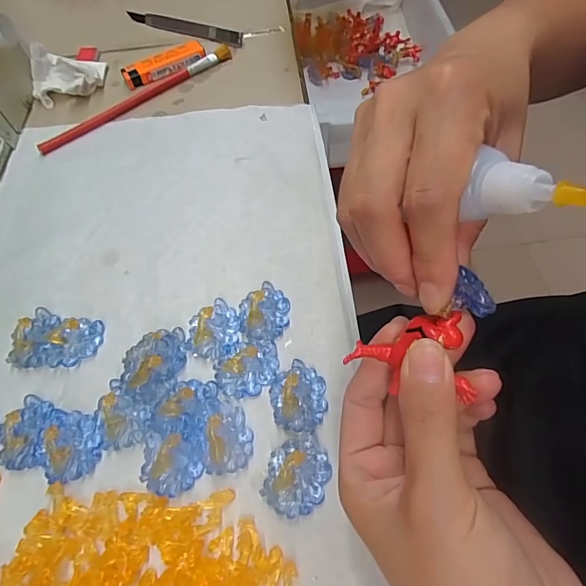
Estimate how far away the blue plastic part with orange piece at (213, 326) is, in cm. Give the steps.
Edge pixels: (216, 298), (216, 361)
Physical size ≈ 3.8 cm
Size in pixels = 361 − 298 = 63 px
Focal length ≈ 400 px
Depth = focal length × physical size ÷ size in pixels = 400 × 3.8 ÷ 63 = 24.1 cm
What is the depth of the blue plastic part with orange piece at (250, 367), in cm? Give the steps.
Edge pixels: (213, 368), (279, 368)
Physical size ≈ 3.7 cm
Size in pixels = 279 − 213 = 66 px
Depth = focal length × physical size ÷ size in pixels = 400 × 3.7 ÷ 66 = 22.4 cm
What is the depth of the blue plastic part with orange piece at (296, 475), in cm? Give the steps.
Edge pixels: (294, 434), (294, 518)
Physical size ≈ 4.2 cm
Size in pixels = 518 − 434 = 84 px
Depth = focal length × physical size ÷ size in pixels = 400 × 4.2 ÷ 84 = 20.0 cm
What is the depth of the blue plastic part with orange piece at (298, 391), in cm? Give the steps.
Edge pixels: (297, 359), (297, 432)
Physical size ≈ 4.0 cm
Size in pixels = 432 − 359 = 73 px
Depth = focal length × physical size ÷ size in pixels = 400 × 4.0 ÷ 73 = 21.9 cm
